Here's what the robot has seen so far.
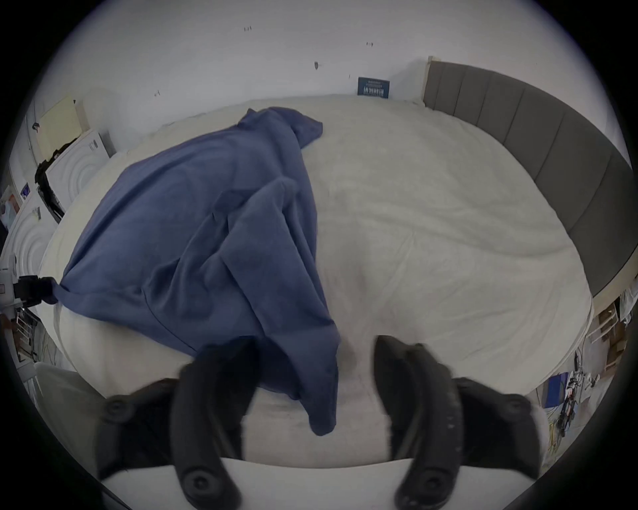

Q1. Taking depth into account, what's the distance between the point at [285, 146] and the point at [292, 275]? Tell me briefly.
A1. Roughly 0.203 metres in a straight line.

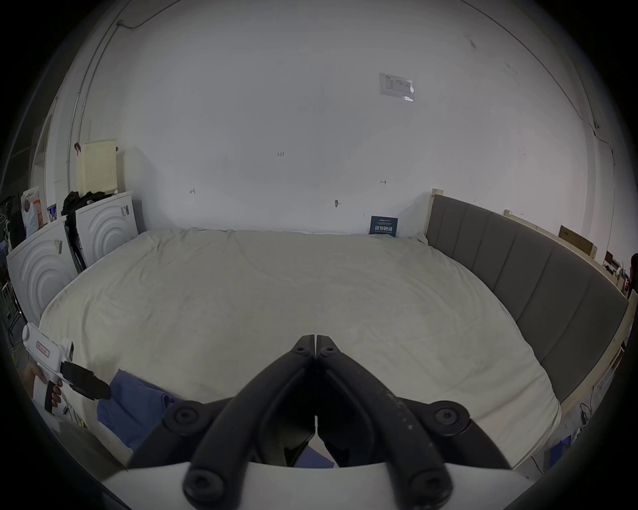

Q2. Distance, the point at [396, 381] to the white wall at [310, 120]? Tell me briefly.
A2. Roughly 1.189 metres.

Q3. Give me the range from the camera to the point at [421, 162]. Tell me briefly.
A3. About 0.957 metres from the camera.

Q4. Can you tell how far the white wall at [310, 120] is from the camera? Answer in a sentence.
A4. That's 0.889 metres.

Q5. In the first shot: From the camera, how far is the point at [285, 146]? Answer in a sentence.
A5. The depth is 0.242 metres.

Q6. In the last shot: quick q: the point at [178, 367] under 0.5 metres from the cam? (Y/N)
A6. Y

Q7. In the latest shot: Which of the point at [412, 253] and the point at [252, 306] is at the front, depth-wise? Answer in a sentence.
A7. The closer one is the point at [252, 306].

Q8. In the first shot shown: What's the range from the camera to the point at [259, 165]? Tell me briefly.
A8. Around 0.228 metres.

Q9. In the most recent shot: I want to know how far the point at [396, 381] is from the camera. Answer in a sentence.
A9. That's 0.297 metres.

